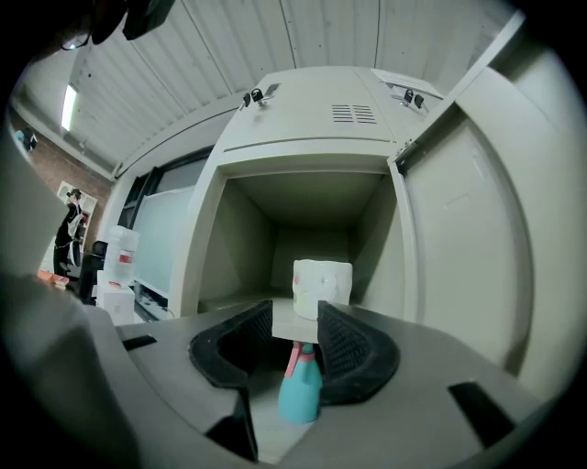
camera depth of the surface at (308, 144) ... 17 centimeters
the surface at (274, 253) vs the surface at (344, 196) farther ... The surface at (274, 253)
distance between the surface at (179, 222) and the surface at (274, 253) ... 136 centimeters
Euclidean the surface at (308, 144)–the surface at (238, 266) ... 28 centimeters
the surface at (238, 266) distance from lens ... 30 centimeters
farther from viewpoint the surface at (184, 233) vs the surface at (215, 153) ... The surface at (215, 153)
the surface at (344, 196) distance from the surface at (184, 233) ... 30 centimeters
